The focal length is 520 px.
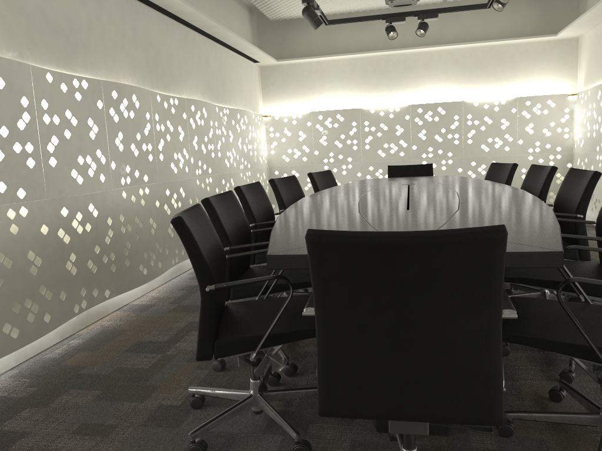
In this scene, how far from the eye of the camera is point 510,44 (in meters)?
5.98

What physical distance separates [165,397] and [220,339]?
0.63m

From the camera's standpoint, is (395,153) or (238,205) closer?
(238,205)

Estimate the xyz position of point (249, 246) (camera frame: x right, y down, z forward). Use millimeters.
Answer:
(-210, 85, 2133)

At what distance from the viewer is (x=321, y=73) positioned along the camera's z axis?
6.46 metres

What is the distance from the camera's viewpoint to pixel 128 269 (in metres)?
3.31

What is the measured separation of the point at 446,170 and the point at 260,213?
12.2ft

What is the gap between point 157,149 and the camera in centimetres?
375

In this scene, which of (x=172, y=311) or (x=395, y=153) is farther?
(x=395, y=153)

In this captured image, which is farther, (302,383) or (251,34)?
(251,34)

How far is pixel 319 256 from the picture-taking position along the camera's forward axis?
1132 millimetres

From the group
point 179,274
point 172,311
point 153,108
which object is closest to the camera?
point 172,311

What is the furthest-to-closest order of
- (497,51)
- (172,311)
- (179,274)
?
1. (497,51)
2. (179,274)
3. (172,311)

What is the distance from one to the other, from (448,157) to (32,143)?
4.79 meters

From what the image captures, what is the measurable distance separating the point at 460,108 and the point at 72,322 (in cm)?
484

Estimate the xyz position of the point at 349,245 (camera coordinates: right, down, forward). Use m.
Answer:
(0.10, 0.04, 1.09)

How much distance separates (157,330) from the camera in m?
2.85

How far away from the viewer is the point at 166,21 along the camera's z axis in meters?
4.06

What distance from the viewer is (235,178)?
5351 millimetres

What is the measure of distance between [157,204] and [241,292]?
1889 millimetres

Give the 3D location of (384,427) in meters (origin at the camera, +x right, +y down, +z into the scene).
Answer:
(0.27, 0.66, 1.70)

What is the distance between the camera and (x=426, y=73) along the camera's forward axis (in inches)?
244

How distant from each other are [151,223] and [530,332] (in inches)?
113
